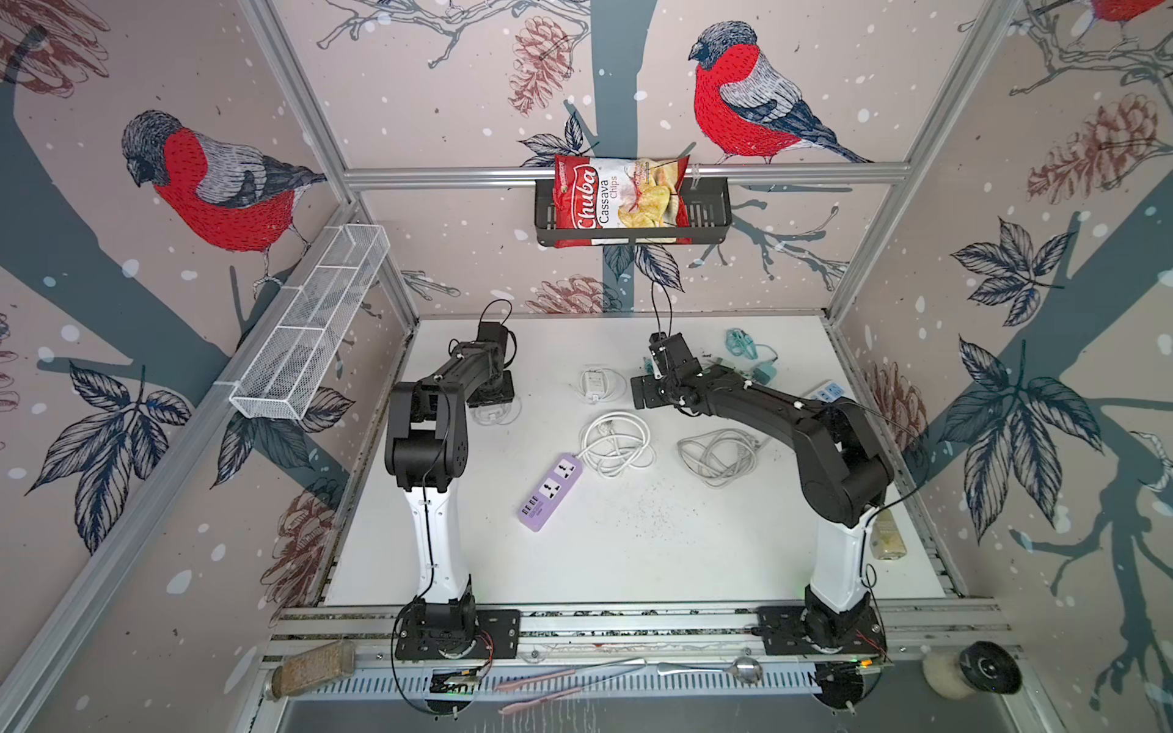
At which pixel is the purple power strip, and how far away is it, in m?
(550, 494), 0.879 m
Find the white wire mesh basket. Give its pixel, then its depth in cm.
(289, 368), 73.0 cm
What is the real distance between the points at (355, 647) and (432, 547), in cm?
30.0
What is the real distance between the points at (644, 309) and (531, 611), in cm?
81.3
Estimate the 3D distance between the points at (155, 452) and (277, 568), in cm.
31.5
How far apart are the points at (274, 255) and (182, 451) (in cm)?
36.7
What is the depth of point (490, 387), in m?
0.891
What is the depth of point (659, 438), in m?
0.996
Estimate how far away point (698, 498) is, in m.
0.907
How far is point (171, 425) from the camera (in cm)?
59.4
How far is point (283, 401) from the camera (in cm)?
63.8
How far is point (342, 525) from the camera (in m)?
0.920
